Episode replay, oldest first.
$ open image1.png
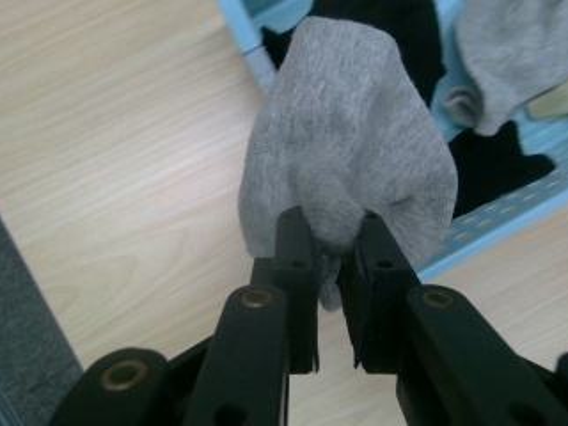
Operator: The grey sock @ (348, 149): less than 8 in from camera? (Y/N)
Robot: Y
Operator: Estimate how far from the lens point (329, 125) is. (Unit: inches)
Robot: About 4.2 in
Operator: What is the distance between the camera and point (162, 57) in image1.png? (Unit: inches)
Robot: About 10.6 in
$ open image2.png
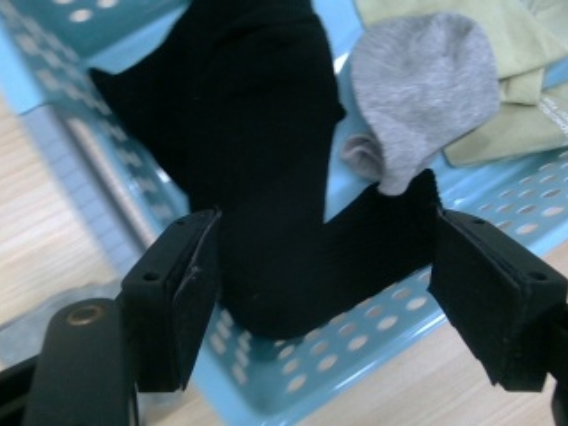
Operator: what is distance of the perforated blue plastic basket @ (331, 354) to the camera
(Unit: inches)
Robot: About 6.4 in
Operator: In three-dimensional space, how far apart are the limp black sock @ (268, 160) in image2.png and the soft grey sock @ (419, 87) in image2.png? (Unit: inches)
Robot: About 3.4 in
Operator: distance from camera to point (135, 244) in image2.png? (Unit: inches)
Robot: About 5.5 in
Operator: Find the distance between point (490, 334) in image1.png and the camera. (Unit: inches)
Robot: About 2.4 in
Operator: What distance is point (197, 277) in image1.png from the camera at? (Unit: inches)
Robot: About 11.0 in
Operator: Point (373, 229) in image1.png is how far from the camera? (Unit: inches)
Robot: About 3.7 in
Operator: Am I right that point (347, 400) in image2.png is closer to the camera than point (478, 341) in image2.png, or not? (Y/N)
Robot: N
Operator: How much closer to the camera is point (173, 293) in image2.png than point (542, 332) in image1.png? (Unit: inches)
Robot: 8.6 in
